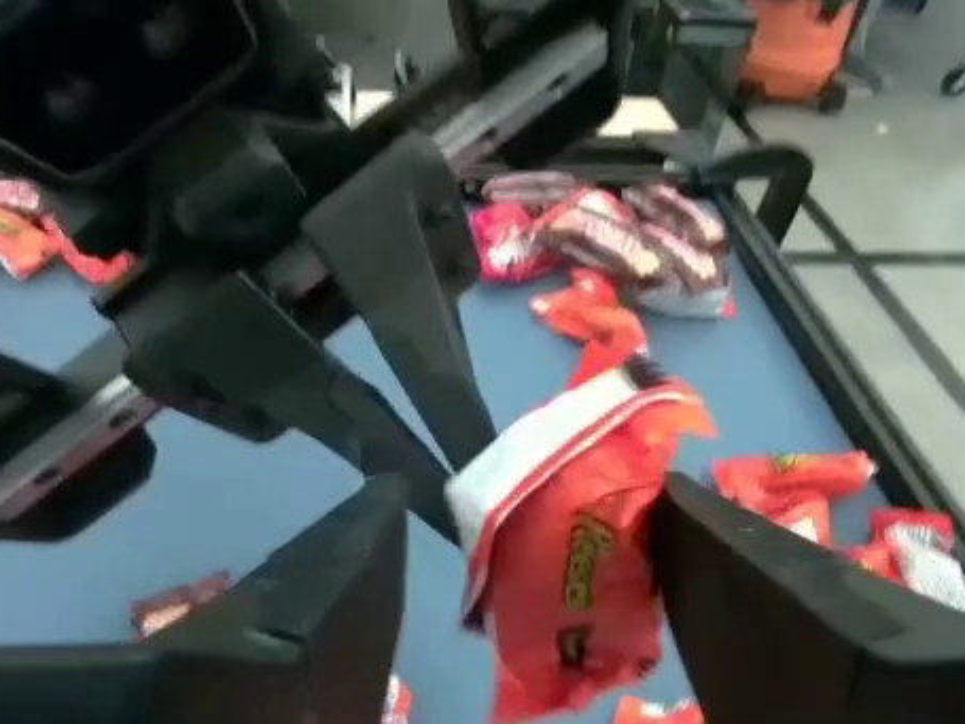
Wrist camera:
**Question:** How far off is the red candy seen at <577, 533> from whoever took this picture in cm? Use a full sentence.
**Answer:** By my estimate, the red candy seen at <577, 533> is 9 cm from the camera.

